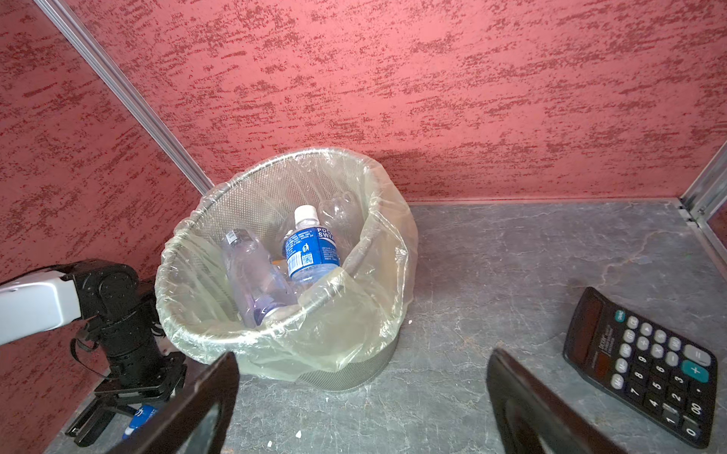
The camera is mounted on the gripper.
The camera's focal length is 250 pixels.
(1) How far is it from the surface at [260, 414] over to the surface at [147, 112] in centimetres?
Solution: 74.0 centimetres.
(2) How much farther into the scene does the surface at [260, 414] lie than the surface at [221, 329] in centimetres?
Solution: 20.7 centimetres.
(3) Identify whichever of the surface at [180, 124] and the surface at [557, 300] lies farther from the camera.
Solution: The surface at [180, 124].
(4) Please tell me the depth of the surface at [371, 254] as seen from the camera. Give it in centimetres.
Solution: 22.5 centimetres.
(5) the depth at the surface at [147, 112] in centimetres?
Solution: 67.6 centimetres.
